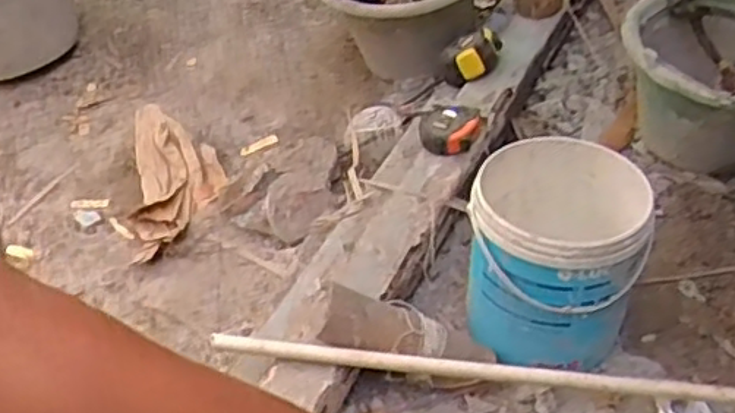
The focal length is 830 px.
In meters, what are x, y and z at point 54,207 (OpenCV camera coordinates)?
(-0.433, 0.001, 1.143)

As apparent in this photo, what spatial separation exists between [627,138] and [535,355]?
17.78 inches

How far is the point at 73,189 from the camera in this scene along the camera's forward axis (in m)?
1.168

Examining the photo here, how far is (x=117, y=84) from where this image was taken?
1.361 m

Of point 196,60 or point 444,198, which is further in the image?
point 196,60

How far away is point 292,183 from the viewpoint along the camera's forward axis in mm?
1083

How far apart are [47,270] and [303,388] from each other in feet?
1.471

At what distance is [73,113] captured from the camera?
4.338ft

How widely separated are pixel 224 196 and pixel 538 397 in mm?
506

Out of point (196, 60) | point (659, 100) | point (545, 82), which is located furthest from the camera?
point (196, 60)

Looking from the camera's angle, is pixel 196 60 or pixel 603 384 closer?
pixel 603 384

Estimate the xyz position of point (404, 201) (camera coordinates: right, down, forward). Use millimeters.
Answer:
(44, -6, 972)

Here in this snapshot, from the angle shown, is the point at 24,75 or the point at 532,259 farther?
the point at 24,75

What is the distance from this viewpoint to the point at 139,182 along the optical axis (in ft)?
3.773

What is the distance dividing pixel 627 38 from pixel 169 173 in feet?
2.089

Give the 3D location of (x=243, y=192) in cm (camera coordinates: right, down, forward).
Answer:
(-16.5, -1.9, 110.4)

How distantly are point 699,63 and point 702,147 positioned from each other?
0.413 ft

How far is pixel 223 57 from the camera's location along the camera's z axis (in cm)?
135.0

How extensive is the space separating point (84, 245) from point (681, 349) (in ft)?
2.429

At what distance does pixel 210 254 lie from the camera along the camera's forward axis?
1014 mm

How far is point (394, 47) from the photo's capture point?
116.2cm

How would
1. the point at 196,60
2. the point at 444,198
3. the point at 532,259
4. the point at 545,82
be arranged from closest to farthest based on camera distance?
1. the point at 532,259
2. the point at 444,198
3. the point at 545,82
4. the point at 196,60

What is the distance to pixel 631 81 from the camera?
120.6 centimetres
